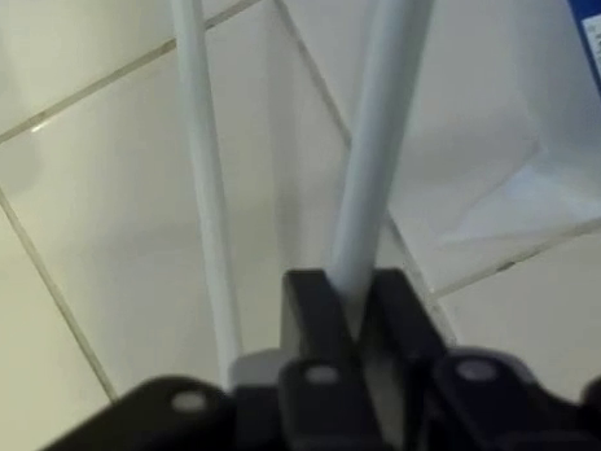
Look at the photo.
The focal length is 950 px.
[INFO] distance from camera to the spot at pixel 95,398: 324 mm
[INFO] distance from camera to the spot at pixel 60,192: 308 mm
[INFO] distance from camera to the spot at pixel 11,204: 309 mm
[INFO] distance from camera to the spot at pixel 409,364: 141 mm
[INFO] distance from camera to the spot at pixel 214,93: 302 mm
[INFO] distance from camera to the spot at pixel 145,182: 308 mm
